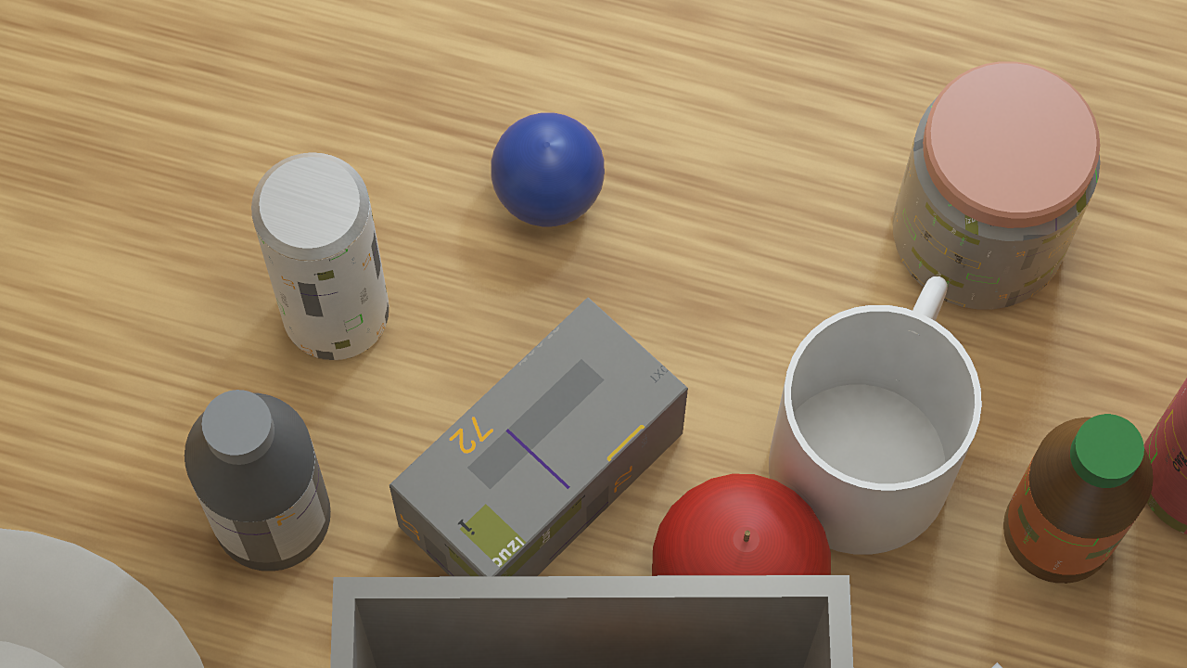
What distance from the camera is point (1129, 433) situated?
1098 millimetres

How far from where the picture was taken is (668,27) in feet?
4.297

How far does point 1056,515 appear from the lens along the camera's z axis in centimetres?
112.4

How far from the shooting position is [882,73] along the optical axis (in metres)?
1.301

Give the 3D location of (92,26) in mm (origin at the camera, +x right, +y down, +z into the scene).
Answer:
(-261, -160, 1308)

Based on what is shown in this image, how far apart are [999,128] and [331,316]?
0.324 meters

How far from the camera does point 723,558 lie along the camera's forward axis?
1.127 m

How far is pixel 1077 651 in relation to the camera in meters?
1.189

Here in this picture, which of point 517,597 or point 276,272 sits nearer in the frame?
point 517,597

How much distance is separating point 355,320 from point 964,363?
0.948 ft

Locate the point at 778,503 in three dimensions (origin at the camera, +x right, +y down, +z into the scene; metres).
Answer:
(0.084, 0.077, 1.142)

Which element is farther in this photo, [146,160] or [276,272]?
[146,160]

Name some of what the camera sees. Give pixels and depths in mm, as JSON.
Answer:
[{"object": "jar", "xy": [997, 184], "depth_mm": 1156}, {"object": "box", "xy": [542, 451], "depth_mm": 1154}]

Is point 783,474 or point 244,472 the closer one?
point 244,472

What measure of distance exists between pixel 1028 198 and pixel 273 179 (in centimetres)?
34.5

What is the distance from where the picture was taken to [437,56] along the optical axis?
130.3cm

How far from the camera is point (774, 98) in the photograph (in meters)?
1.295

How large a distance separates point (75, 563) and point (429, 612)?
0.267 m
